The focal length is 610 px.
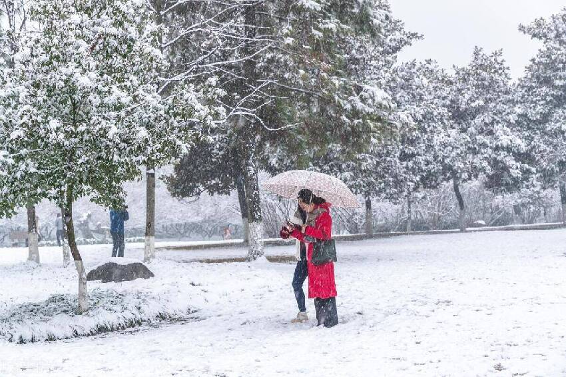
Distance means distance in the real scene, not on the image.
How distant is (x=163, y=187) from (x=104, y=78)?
46.3 metres

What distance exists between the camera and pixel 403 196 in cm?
3406

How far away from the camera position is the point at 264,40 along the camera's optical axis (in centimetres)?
1791

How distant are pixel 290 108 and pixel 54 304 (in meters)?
10.4

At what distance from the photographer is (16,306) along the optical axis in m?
10.5

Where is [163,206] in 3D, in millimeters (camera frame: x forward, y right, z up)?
(50750, -10014, -1478)

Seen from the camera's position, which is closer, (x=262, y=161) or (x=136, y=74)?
(x=136, y=74)

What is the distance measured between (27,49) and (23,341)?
414 cm

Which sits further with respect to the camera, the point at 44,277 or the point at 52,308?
the point at 44,277

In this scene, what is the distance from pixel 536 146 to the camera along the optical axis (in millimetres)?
38969

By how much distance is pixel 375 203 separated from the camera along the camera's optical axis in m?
46.2

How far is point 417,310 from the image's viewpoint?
9.30 meters

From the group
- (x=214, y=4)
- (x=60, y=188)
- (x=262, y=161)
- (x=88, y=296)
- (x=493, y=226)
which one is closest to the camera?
(x=60, y=188)

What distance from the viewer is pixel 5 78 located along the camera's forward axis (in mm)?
8828

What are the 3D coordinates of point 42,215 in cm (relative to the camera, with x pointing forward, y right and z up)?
(5253, -2082, -234)

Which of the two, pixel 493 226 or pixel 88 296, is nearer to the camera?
pixel 88 296

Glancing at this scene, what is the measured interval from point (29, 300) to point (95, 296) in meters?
1.72

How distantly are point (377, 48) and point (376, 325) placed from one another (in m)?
24.3

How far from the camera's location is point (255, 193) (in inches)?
729

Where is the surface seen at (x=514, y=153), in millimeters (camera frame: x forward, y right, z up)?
(39281, 15005, 2267)

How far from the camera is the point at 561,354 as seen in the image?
6.13 metres

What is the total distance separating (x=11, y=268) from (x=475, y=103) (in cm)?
2899

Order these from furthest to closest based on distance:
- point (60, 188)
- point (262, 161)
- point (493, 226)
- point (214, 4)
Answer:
point (493, 226) > point (262, 161) > point (214, 4) > point (60, 188)
